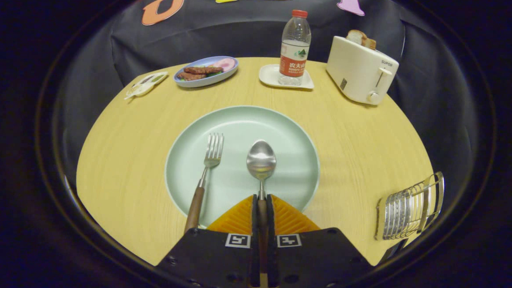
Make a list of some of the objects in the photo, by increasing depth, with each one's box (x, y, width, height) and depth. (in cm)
1. light green plate: [165, 106, 155, 120]; 17.5 cm
2. plastic water bottle: [278, 10, 33, 76]; 20.6 cm
3. fork with wooden handle: [184, 133, 40, 100]; 20.7 cm
4. white toaster: [326, 36, 73, 69]; 22.7 cm
5. blue oval plate: [173, 56, 66, 32]; 31.6 cm
6. brown sausage: [184, 67, 39, 8]; 33.1 cm
7. small white plate: [259, 64, 55, 25]; 36.9 cm

